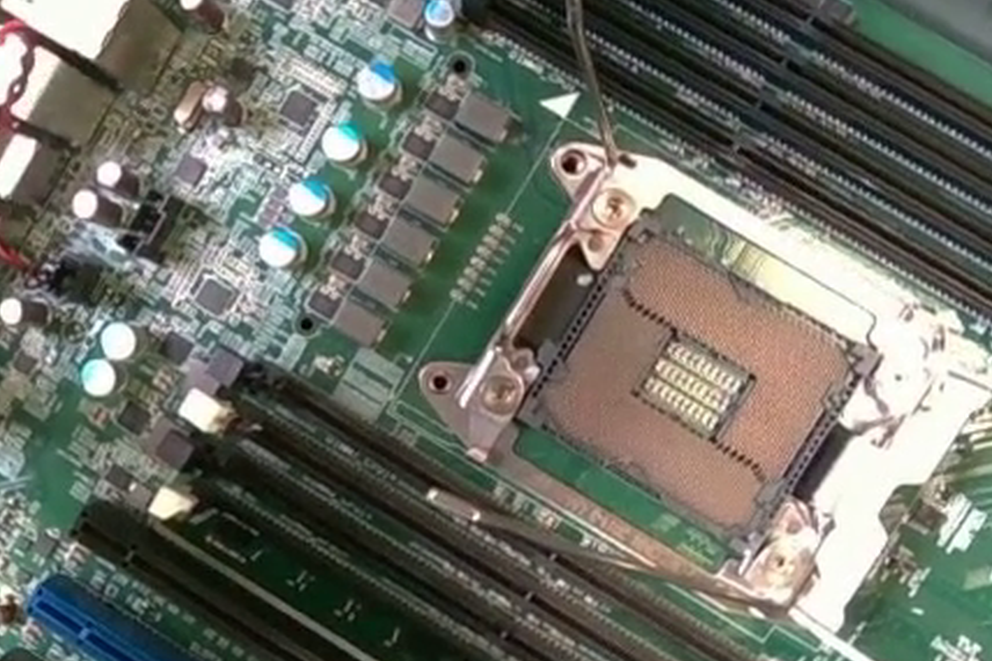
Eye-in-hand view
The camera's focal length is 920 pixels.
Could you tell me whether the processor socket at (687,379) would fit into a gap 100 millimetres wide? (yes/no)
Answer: Yes
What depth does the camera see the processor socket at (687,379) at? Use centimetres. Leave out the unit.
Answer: 19.9
